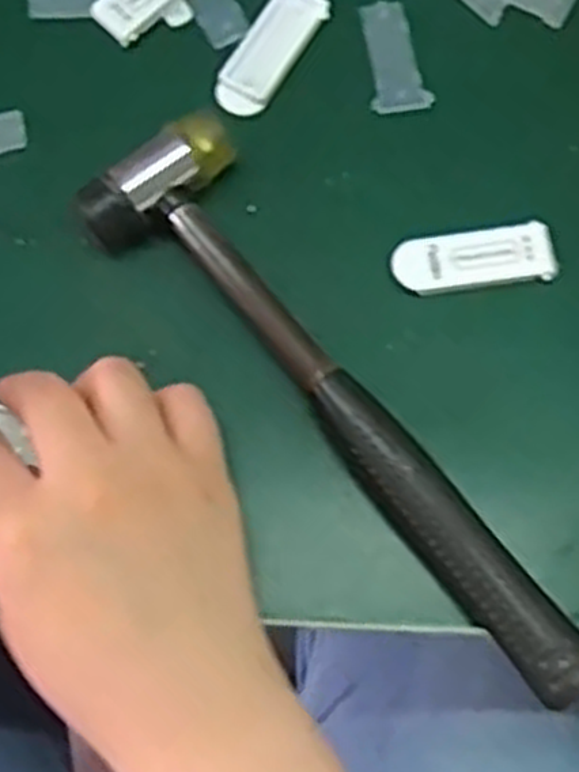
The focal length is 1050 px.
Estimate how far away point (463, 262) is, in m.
0.376
